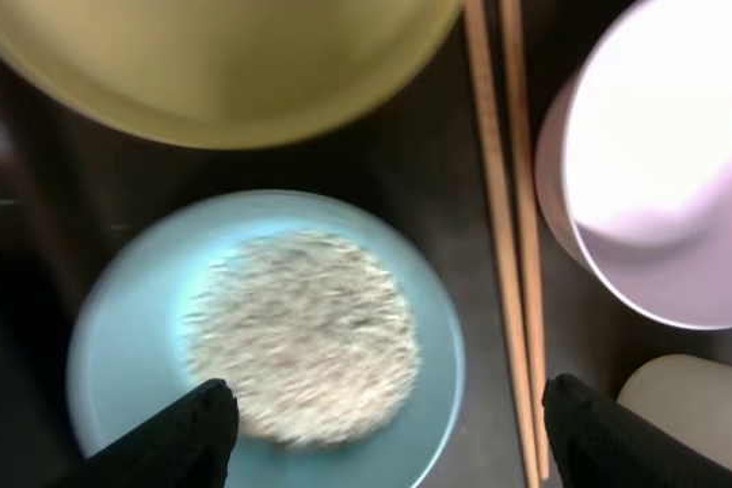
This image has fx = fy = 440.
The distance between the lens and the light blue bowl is 16.0 centimetres.
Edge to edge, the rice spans 9.1 centimetres.
